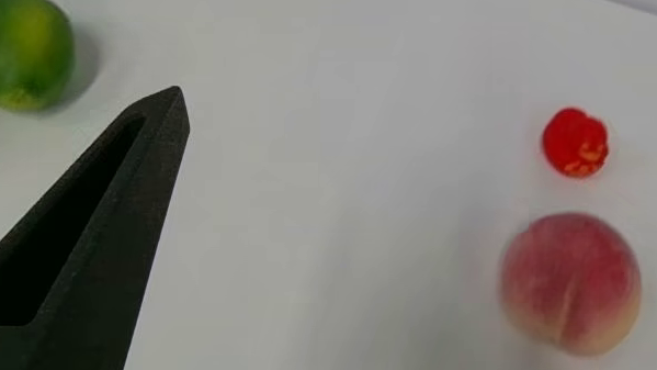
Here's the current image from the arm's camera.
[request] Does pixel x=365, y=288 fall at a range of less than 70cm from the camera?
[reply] yes
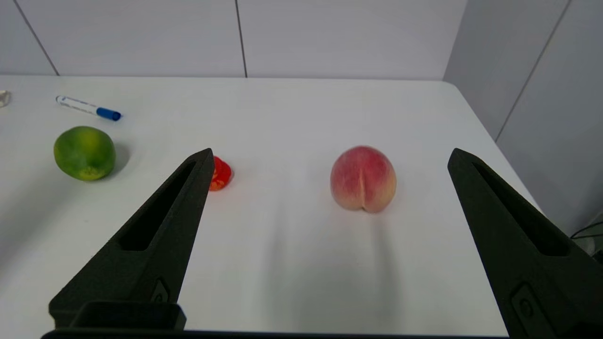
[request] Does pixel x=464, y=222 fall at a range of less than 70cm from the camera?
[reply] yes
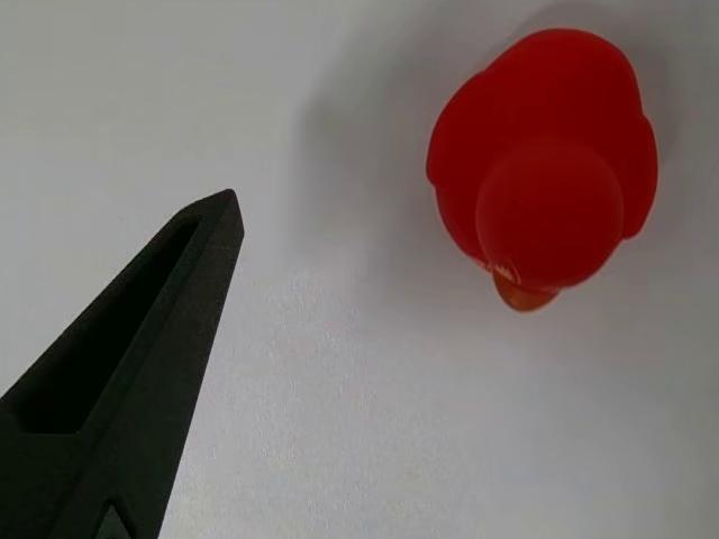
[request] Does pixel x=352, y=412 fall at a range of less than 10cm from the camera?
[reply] no
